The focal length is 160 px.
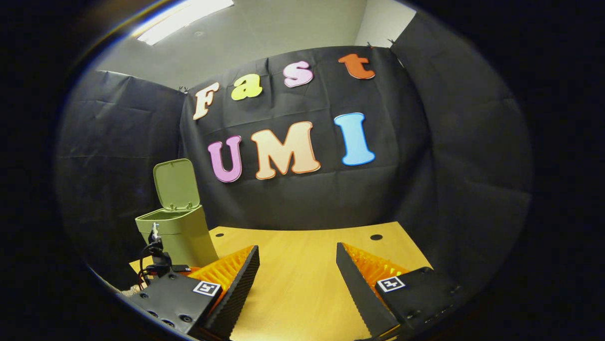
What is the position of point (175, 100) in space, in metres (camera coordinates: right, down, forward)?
(-1.040, -0.721, 0.956)

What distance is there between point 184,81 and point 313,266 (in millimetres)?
1782

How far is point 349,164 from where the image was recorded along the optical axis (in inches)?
30.82

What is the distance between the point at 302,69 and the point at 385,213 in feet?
3.614

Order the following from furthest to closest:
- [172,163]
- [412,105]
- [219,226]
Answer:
[219,226]
[412,105]
[172,163]

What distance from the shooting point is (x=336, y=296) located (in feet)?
0.982

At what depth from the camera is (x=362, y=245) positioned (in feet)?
1.851

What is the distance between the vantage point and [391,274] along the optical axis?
0.246 ft

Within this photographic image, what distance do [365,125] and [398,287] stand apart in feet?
2.769

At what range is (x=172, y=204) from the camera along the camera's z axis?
43.5cm

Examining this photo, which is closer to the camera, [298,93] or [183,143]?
[298,93]

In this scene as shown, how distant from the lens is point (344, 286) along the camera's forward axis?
33.7 cm

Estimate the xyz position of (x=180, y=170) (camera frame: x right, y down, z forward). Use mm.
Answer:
(-416, -13, 451)

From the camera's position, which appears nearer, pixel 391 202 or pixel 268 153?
pixel 391 202

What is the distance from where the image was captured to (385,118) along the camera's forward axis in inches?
29.68

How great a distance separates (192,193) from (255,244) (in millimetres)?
430

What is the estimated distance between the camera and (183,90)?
0.995 metres

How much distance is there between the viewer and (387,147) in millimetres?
741

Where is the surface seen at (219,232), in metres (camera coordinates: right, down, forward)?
(-0.540, 0.446, 0.897)

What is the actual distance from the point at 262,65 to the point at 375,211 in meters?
1.328

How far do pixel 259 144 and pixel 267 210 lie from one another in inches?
16.93

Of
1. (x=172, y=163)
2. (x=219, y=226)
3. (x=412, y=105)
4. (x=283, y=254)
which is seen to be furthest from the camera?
(x=219, y=226)

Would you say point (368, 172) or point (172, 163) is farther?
point (368, 172)
